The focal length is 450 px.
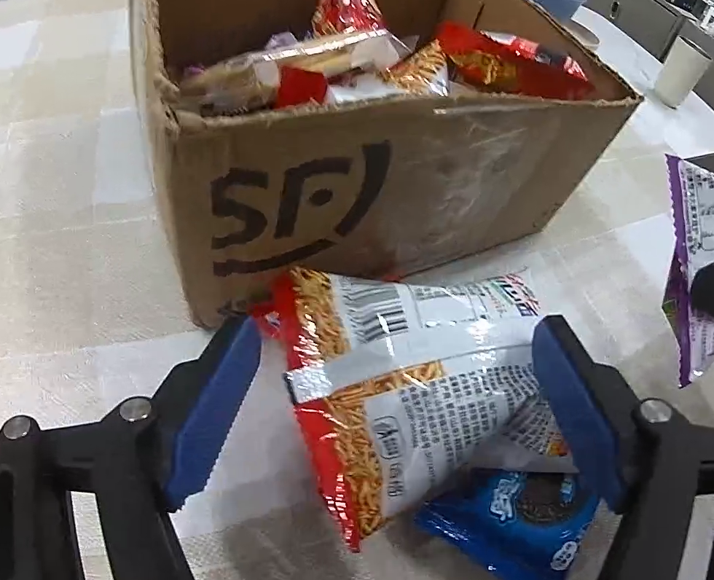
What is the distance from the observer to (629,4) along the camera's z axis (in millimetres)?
1351

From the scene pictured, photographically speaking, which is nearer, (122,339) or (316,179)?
(316,179)

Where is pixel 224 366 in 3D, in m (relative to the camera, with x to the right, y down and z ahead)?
(-0.030, 0.018, 0.097)

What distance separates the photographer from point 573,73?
20.8 cm

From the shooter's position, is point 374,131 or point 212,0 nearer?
point 374,131

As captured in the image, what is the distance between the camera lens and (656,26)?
49.87 inches

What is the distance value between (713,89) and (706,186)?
5.262ft

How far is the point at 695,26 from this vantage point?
3.564ft

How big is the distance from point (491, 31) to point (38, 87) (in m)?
0.38

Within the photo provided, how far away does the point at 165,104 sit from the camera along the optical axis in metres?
0.11

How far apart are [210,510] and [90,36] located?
421 mm

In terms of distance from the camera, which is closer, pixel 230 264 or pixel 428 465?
pixel 428 465

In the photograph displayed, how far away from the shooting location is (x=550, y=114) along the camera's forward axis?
6.86 inches

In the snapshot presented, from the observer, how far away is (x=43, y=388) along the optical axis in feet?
0.57

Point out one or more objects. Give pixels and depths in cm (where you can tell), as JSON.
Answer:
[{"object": "red-and-white snack bag", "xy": [410, 385], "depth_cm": 13.2}, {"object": "blue cookie pack", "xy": [512, 531]}, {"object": "open cardboard box", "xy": [410, 181], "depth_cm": 17.5}]

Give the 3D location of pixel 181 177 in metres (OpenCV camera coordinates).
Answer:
(-0.054, -0.032, 0.125)

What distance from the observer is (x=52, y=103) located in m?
0.28

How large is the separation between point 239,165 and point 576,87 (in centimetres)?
19.7
